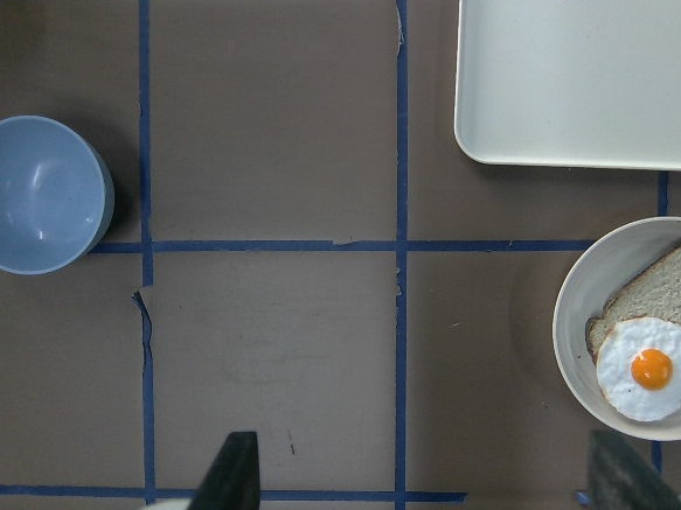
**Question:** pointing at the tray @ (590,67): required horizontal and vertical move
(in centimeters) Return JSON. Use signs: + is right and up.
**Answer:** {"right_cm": 18.0, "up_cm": 18.6}

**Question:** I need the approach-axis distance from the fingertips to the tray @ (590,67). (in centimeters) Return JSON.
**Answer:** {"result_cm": 35.9}

